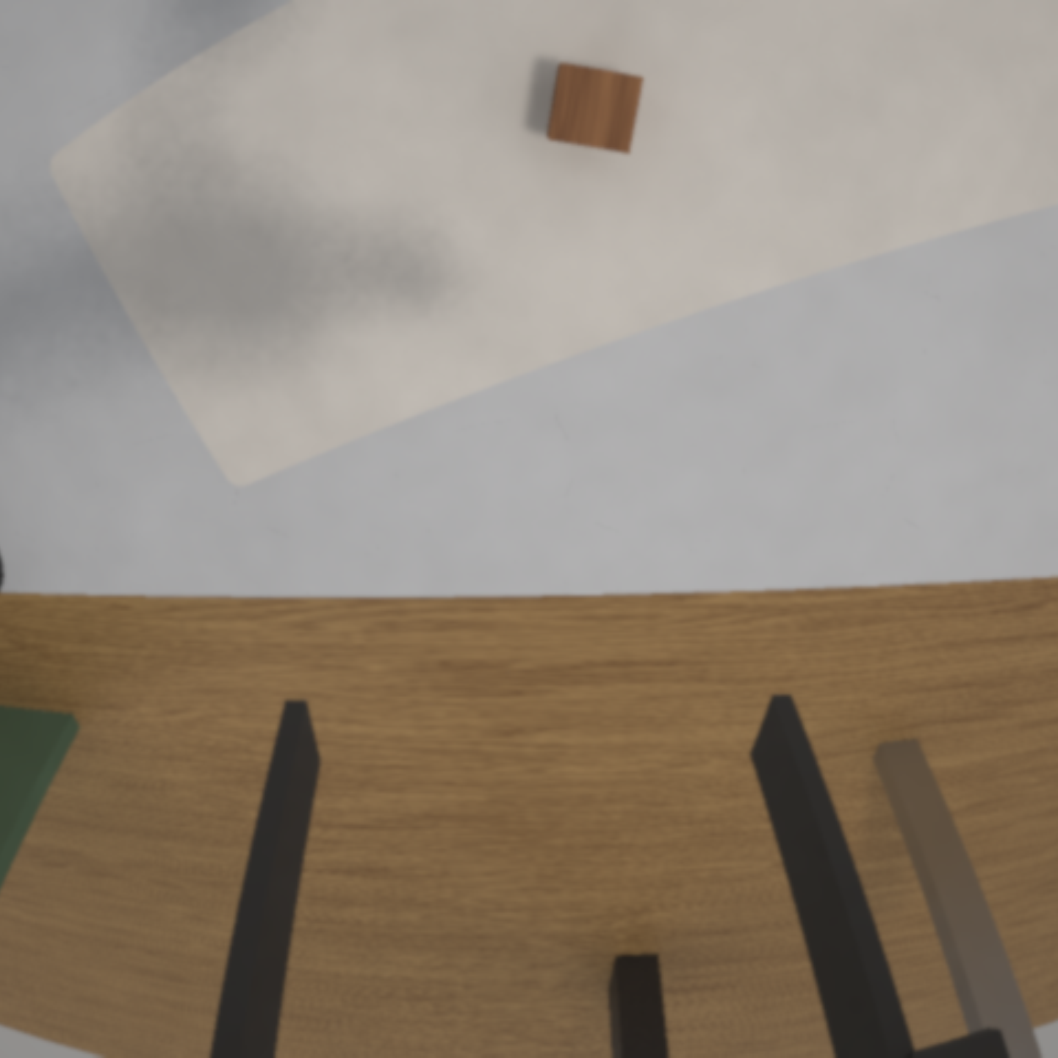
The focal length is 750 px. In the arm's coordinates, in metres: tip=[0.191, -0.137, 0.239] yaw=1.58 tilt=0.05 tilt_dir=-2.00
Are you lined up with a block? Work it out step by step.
Block: at (594, 106)
Where the gripper would land: (530, 306)
Error right in the picture ~ 0.021 m
Error up in the picture ~ 0.092 m
Picture right, in the arm's axes = (cos(yaw), sin(yaw)) = (cos(1.58), sin(1.58)) = (-0.009, 1.000)
Picture up, in the arm's axes = (-sin(yaw), cos(yaw)) = (-1.000, -0.009)
Move = error right * picture right + error up * picture up = 0.021 * (-0.009, 1.000) + 0.092 * (-1.000, -0.009) = (-0.092, 0.020) m
New position = tip + move = (0.191, -0.137) + (-0.092, 0.020) = (0.099, -0.117) m
Distance to move = sqrt((-0.092)**2 + 0.020**2) = 0.094 m
Lined up (within 0.02 m)? 0.094 >= 0.02, so no
